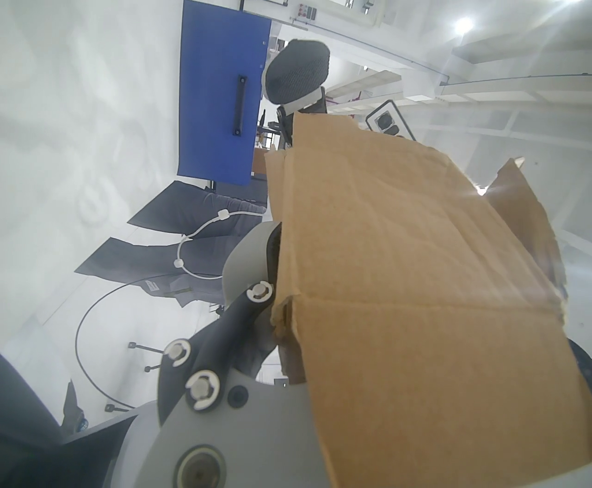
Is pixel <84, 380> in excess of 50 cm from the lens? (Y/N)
Y

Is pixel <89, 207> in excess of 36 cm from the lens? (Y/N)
N

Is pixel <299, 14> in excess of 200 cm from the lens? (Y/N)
Y

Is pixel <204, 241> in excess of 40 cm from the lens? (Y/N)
Y

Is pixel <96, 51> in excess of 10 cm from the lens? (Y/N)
Y

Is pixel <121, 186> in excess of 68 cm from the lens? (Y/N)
N

